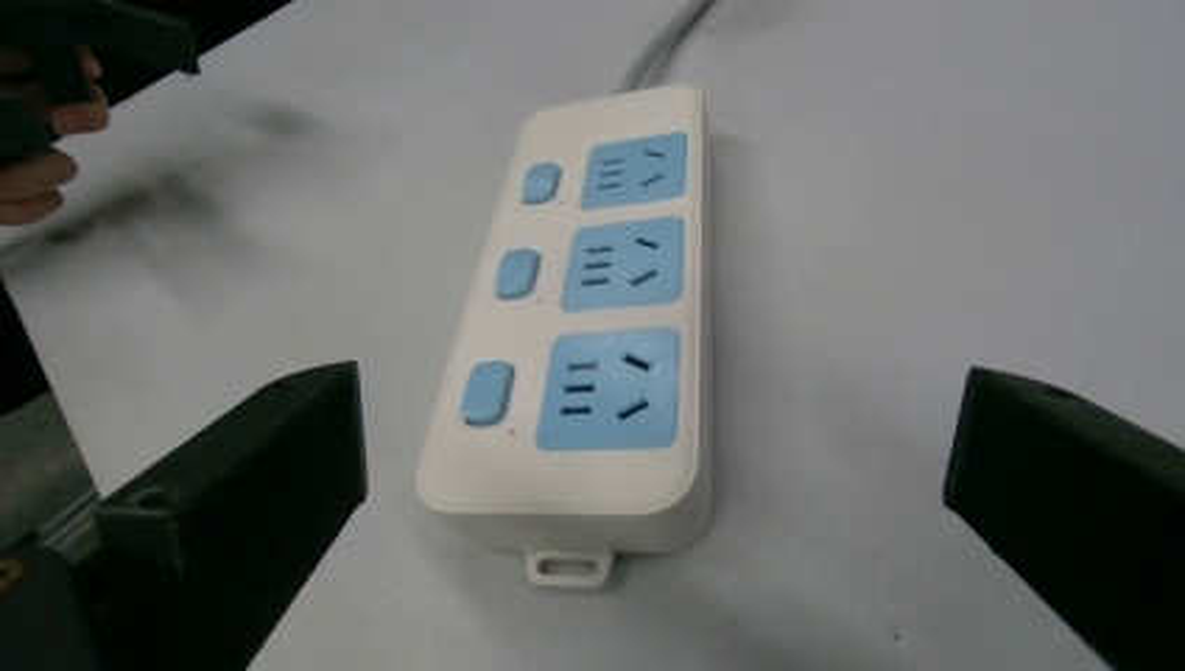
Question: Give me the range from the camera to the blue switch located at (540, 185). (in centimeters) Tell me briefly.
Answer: The distance between the lens and the blue switch located at (540, 185) is 20.8 centimeters.

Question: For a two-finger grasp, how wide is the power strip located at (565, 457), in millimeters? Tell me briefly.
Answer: The real-world width of the power strip located at (565, 457) is close to 72 millimeters.

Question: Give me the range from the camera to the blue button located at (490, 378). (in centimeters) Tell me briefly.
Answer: The camera is separated from the blue button located at (490, 378) by 16.3 centimeters.

